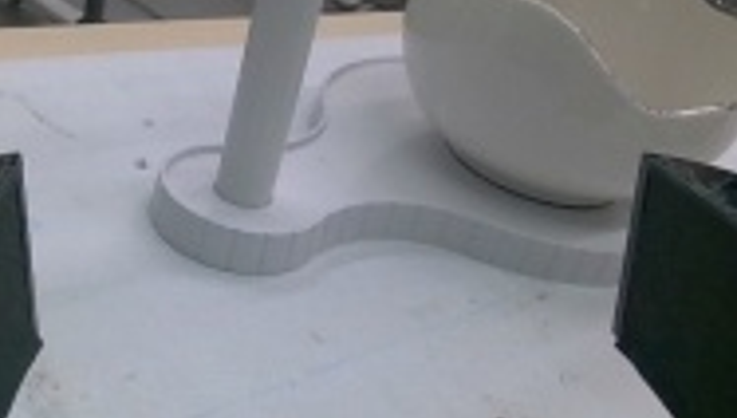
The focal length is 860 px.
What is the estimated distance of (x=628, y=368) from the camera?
29.4 cm

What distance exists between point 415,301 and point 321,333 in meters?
0.042

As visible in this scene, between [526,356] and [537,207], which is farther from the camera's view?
[537,207]

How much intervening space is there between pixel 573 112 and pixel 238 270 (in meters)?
0.125

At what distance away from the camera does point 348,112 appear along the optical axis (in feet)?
1.217

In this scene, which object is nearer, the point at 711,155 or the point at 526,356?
the point at 526,356

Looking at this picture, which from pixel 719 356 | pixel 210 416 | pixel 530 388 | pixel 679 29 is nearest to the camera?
pixel 719 356

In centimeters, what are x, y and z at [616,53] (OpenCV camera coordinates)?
(10.5, -6.7, 38.6)

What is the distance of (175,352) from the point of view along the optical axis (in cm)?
23.3

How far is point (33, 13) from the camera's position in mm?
1959

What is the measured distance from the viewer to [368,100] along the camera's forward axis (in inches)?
15.27

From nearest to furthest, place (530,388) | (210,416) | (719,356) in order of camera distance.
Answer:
(719,356), (210,416), (530,388)

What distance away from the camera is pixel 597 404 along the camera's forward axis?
272 millimetres

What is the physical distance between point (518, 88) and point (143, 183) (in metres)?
0.135

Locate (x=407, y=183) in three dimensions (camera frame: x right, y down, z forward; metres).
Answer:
(0.014, -0.010, 0.329)

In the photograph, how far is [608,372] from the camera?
287 mm

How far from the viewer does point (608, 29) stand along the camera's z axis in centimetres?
38.4

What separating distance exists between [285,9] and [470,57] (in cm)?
8.0

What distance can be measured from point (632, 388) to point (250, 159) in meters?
0.142

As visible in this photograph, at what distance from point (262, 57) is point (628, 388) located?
156 mm

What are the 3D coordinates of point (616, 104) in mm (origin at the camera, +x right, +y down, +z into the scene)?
(81, -35, 295)

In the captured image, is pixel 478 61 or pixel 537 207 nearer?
pixel 478 61

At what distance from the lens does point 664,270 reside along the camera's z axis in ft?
0.339
